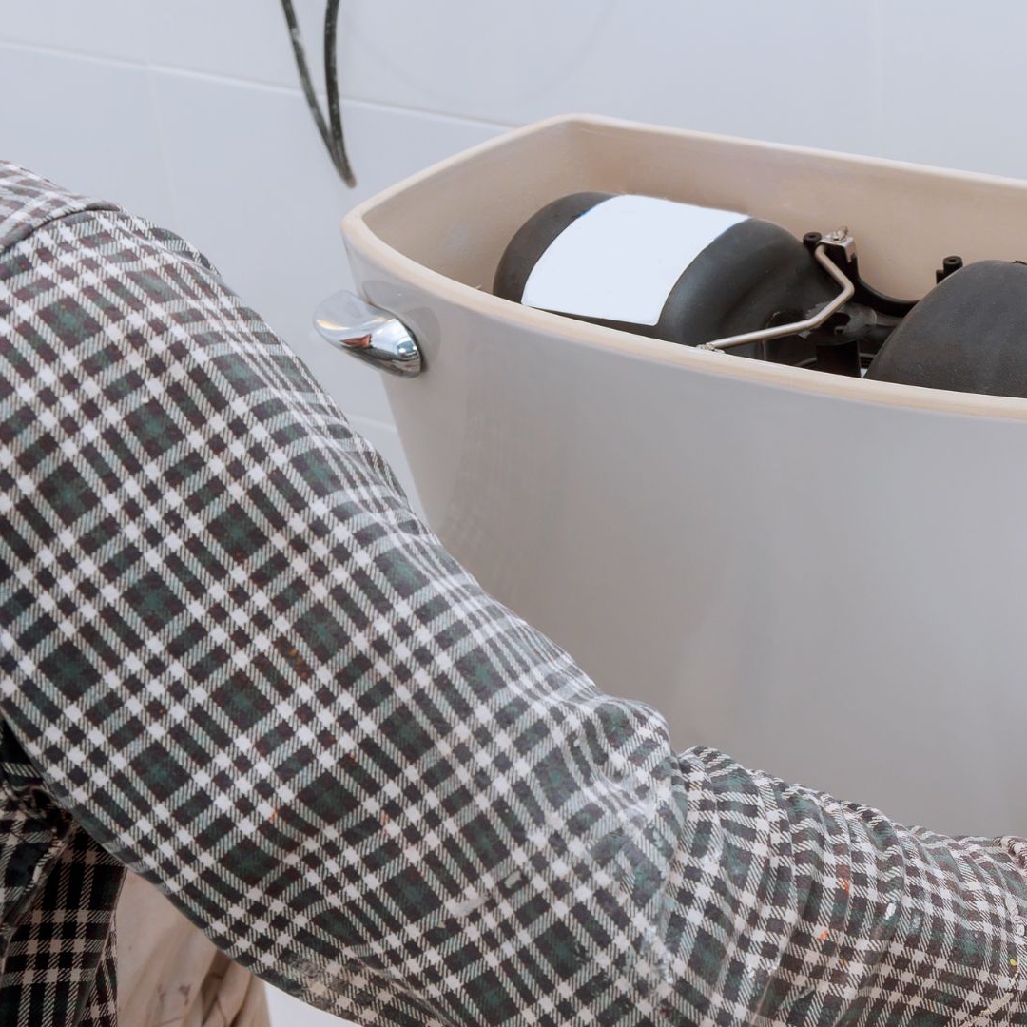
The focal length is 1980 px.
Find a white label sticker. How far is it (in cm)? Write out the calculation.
Location: (622, 258)
Endpoints: (524, 300), (743, 214)
Size in the image = √((743 - 524)² + (300 - 214)²) = 235 px
Actual size ≈ 11.4 cm
Depth = focal length × actual size / size in the image = 1980 × 11.4 / 235 = 96.1 cm
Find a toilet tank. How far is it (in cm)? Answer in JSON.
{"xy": [893, 497], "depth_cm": 83.3}
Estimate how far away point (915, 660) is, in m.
0.877
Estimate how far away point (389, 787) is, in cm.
66.5
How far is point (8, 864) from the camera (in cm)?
69.8
